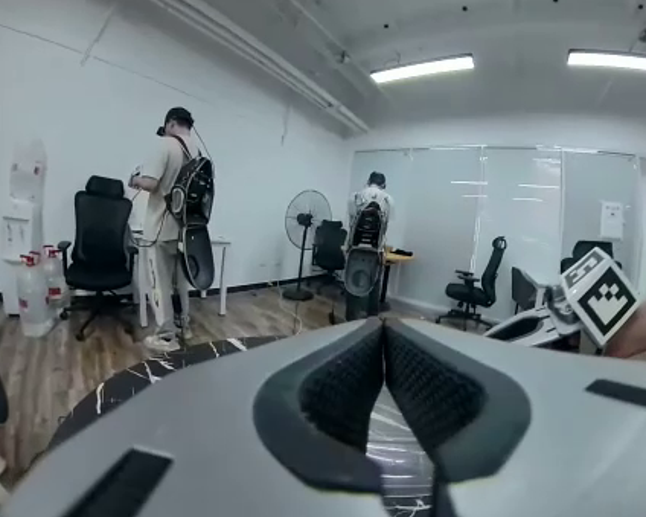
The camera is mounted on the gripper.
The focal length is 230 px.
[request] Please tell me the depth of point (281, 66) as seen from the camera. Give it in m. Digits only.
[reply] 2.03
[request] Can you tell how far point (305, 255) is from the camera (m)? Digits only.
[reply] 3.68
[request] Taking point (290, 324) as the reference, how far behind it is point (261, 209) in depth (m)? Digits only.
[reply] 0.62
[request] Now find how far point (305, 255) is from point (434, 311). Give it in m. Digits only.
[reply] 2.08
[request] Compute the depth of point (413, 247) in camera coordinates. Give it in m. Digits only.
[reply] 3.13
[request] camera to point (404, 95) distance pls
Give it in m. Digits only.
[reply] 2.96
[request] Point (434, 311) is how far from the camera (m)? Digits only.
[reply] 2.87
